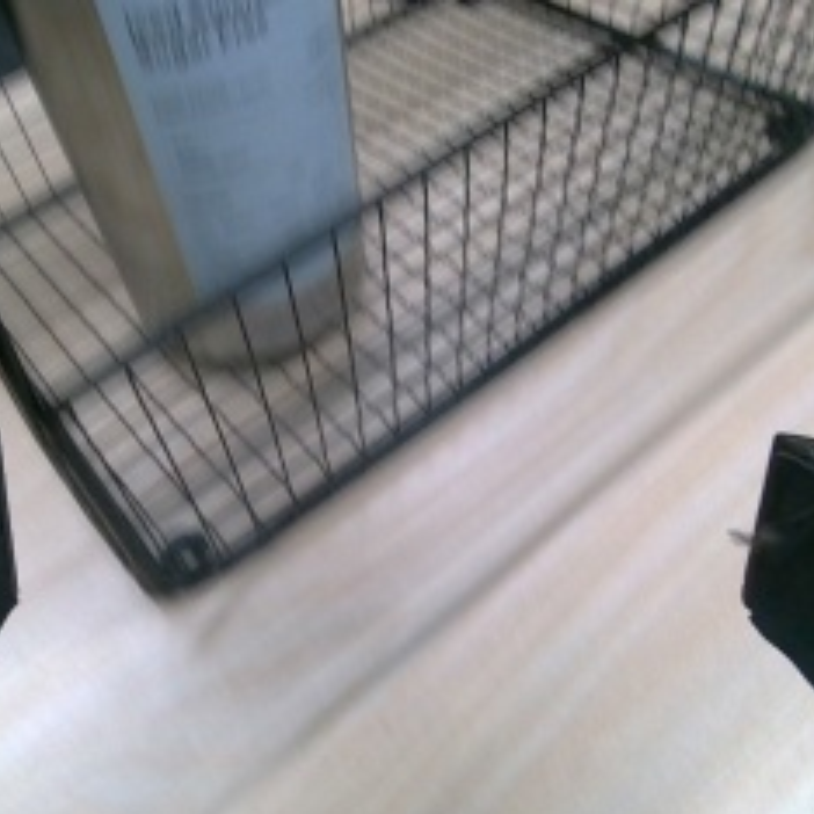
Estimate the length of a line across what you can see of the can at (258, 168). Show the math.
Actual size ≈ 7.9 cm
Endpoints: (80, 185), (354, 160)
Size in pixels = √((354 − 80)² + (185 − 160)²) = 275 px
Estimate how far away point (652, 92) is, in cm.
33.3
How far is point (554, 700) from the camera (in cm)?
19.5
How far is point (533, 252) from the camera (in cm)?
28.6
